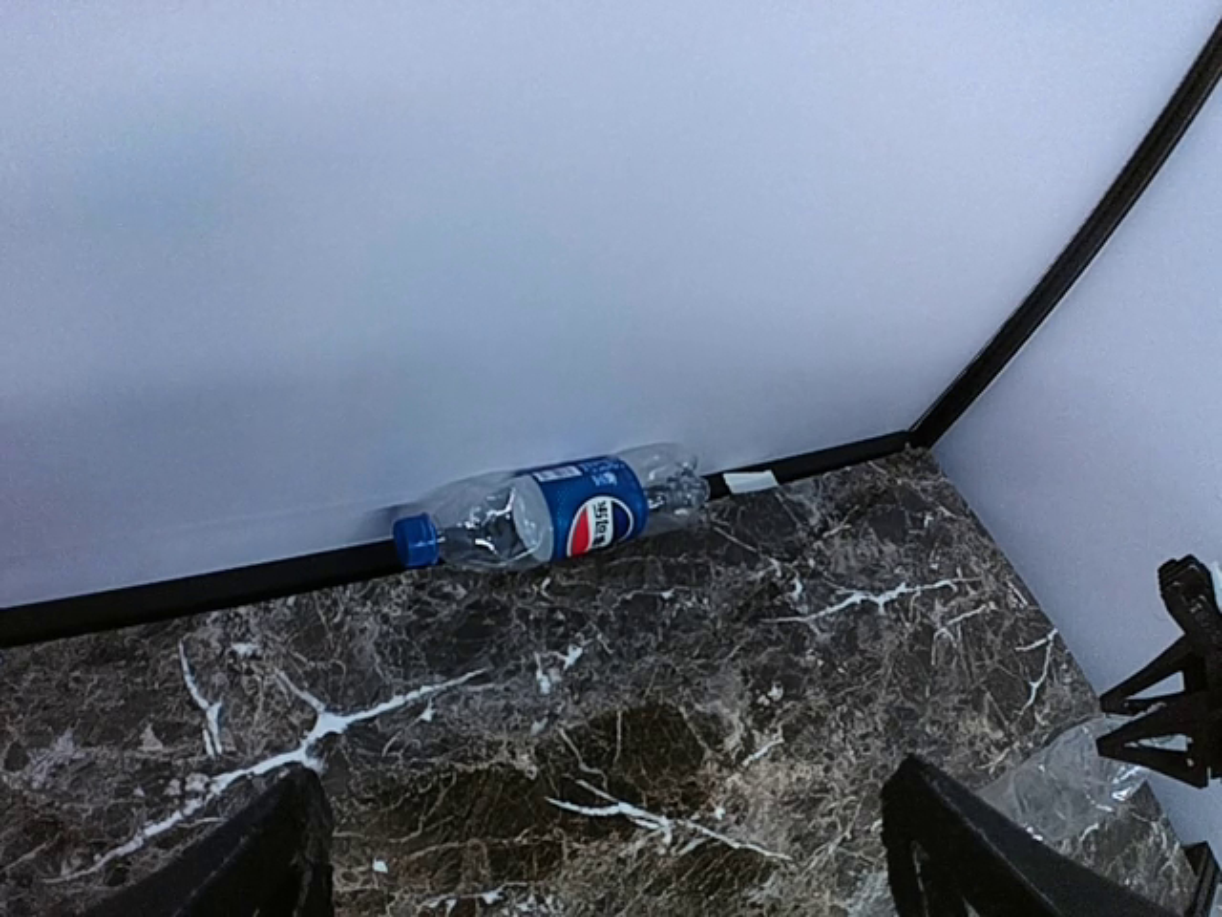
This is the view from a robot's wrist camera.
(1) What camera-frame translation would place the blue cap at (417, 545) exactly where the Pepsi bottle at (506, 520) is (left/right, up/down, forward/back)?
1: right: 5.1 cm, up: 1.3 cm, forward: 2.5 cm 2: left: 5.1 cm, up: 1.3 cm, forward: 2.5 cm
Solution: 1
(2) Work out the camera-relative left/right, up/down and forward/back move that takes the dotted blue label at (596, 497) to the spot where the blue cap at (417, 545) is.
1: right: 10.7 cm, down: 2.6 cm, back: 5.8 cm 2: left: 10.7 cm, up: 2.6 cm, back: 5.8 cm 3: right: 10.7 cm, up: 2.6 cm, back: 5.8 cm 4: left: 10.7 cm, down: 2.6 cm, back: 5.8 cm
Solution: 4
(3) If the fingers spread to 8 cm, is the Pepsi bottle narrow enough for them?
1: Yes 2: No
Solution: 1
